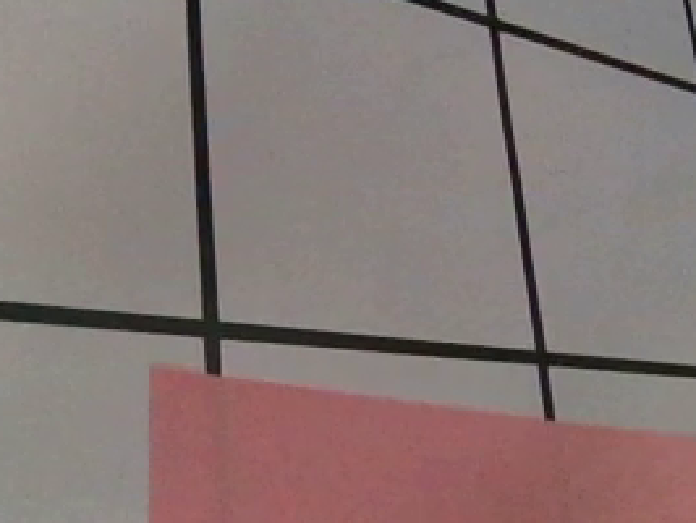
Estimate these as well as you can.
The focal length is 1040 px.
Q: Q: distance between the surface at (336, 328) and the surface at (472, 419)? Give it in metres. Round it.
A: They're about 0.04 m apart.
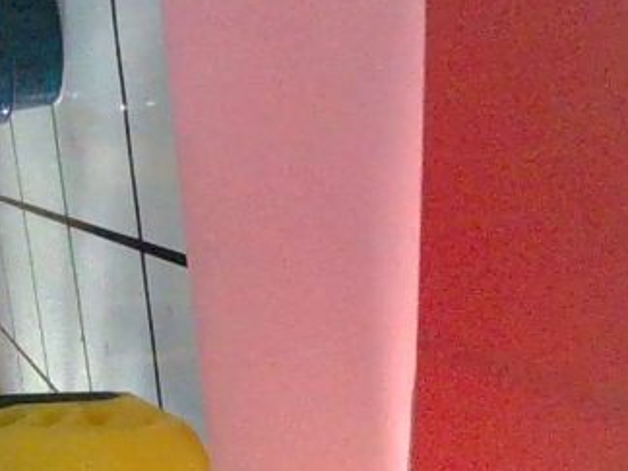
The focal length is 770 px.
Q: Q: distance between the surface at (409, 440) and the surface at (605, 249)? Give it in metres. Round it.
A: They're about 0.05 m apart.
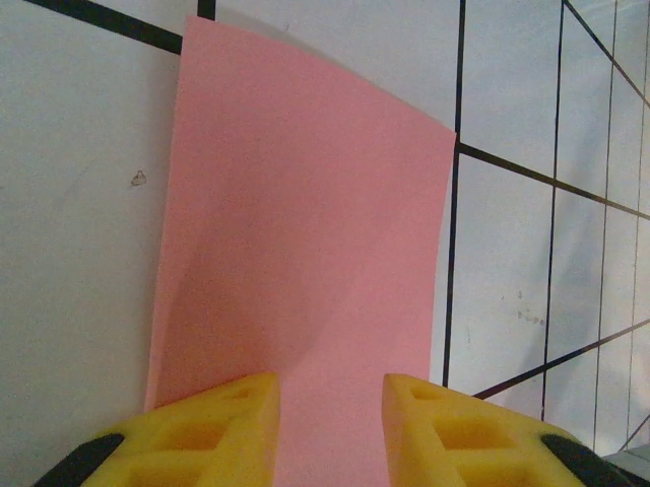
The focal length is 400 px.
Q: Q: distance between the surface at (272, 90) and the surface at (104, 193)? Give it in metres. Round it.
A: They're about 0.04 m apart.
